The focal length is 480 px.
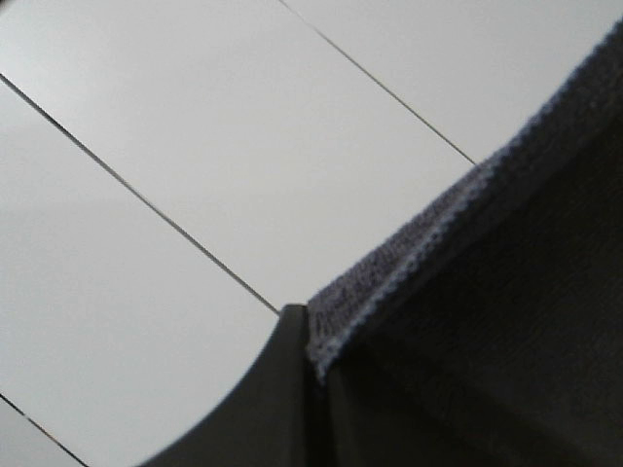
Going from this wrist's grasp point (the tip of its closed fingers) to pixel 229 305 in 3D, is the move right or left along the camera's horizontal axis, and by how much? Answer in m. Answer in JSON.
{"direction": "left", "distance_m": 0.128}

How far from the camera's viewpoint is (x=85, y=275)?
2.552 ft

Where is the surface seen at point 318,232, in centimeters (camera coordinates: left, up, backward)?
(-1.5, -3.3, -79.8)

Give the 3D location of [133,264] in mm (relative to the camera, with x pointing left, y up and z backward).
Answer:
(284, -84, -780)

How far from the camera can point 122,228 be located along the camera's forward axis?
0.79 meters

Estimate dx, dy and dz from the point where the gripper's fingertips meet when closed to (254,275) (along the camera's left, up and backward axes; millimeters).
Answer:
(91, -74, -676)

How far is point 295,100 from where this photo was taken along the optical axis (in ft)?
2.67

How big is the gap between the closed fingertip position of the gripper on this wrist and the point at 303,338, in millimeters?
23

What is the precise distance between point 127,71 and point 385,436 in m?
0.87

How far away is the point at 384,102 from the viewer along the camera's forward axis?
0.81 m

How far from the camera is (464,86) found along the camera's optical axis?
812 millimetres

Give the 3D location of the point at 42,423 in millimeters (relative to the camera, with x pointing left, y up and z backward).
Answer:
(411, -325, -745)

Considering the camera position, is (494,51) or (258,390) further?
(494,51)

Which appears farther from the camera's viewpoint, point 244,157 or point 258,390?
point 244,157

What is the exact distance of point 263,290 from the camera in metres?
0.80

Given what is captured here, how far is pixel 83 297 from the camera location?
0.77m

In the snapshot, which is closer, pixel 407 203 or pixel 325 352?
pixel 325 352

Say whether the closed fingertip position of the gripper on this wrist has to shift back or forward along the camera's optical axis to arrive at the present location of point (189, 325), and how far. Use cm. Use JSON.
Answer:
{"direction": "forward", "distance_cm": 63.8}

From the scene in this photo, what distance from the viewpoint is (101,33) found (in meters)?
0.83

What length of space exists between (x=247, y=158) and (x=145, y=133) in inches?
6.99

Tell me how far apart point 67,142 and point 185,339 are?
1.253 feet

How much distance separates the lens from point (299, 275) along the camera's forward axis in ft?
2.61

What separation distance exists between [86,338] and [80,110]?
376mm

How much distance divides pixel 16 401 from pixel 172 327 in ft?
0.87

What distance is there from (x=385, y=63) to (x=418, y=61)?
0.177 ft
